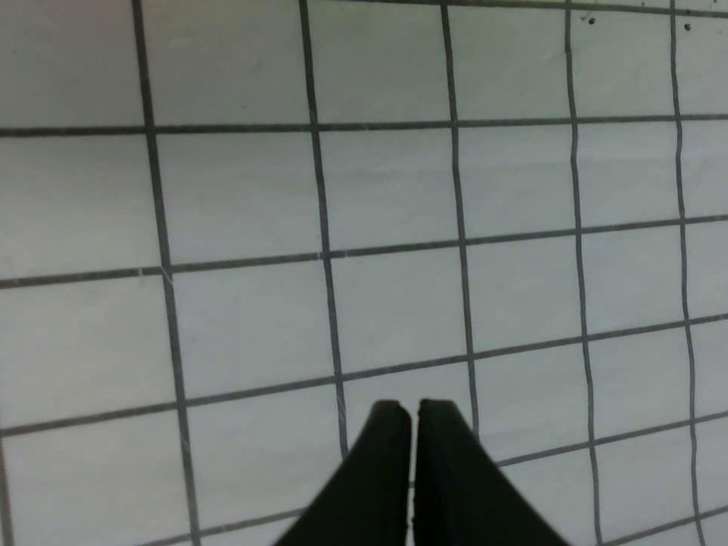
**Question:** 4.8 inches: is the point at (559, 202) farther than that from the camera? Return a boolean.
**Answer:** True

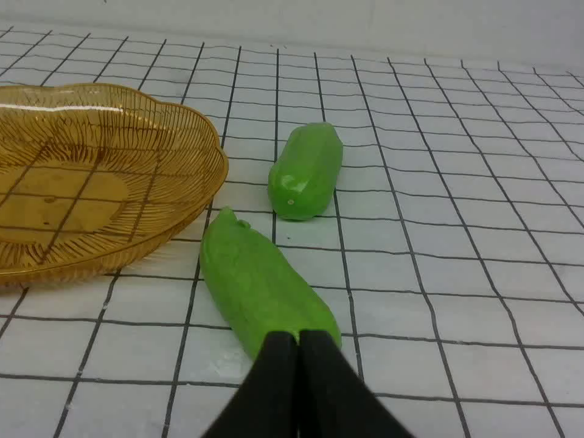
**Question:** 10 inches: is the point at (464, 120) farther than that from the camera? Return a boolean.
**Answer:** True

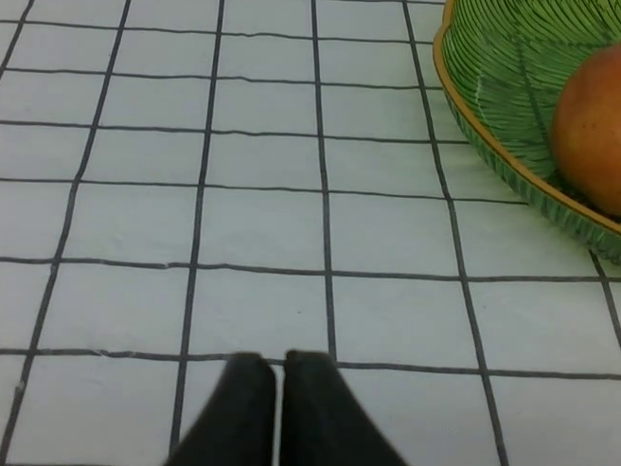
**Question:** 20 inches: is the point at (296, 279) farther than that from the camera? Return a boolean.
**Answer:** False

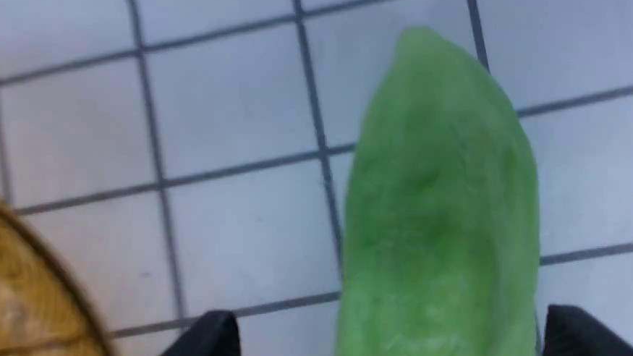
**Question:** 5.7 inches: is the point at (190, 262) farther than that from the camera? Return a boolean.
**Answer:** True

